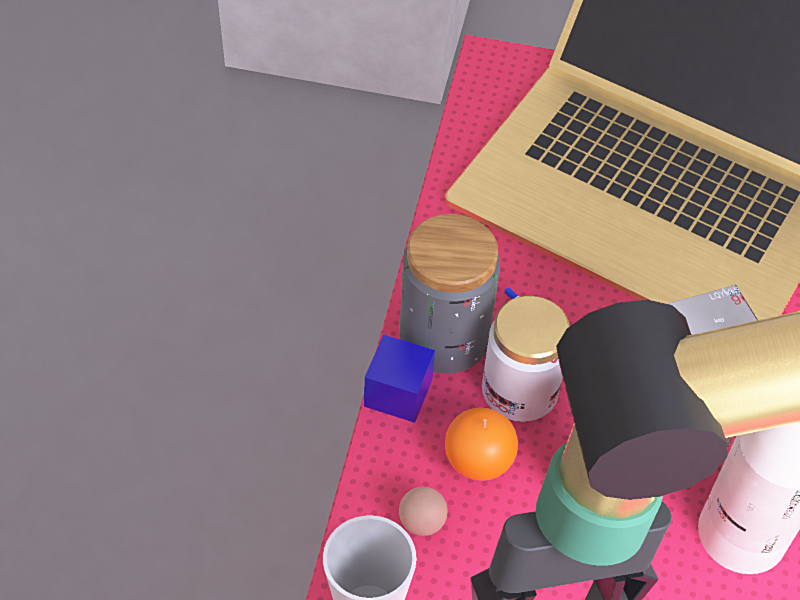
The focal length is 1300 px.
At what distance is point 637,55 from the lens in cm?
139.5

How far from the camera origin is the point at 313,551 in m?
1.82

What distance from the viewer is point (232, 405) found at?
1.96 metres

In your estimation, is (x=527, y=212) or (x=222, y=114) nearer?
(x=527, y=212)

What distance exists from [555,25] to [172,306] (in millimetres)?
945

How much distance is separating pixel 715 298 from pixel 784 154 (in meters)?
0.37

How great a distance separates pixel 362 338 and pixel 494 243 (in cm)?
93.4

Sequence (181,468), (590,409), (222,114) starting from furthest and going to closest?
(222,114), (181,468), (590,409)

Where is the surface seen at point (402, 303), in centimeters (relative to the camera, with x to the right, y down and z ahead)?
(0.2, 0.3, 116.7)

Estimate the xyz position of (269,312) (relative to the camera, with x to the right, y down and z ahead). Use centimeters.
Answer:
(-20.7, 2.0, 206.3)

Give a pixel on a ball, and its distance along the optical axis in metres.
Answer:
[423, 511], 1.079 metres

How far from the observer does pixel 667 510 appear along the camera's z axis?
2.714 ft

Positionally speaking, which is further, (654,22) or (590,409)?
(654,22)

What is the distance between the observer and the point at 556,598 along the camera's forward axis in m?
1.08

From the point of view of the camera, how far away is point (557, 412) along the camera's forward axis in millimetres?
1186

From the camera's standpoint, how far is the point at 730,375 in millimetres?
697

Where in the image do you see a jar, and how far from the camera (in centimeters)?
[524,358], 109.7 centimeters

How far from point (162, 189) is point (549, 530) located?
154.1 centimetres

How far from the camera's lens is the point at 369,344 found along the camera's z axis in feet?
6.67
